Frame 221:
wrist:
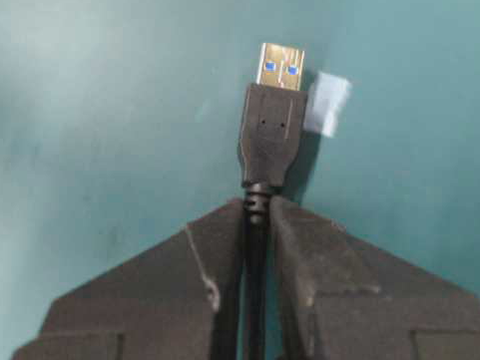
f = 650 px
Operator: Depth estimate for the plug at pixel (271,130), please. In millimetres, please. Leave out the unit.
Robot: 160
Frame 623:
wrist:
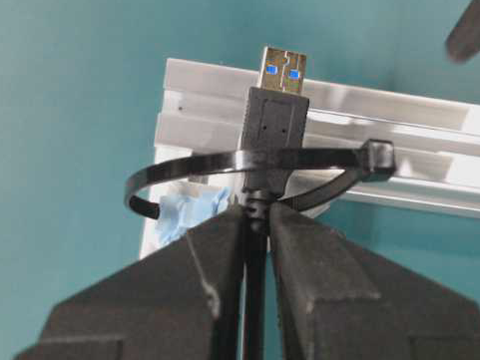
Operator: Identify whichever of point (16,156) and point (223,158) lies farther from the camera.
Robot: point (16,156)
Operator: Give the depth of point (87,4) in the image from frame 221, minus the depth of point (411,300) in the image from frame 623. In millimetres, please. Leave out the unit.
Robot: 86
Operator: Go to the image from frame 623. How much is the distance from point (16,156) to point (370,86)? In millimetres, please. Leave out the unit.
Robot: 119
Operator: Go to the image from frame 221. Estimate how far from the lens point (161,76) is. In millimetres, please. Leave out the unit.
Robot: 167
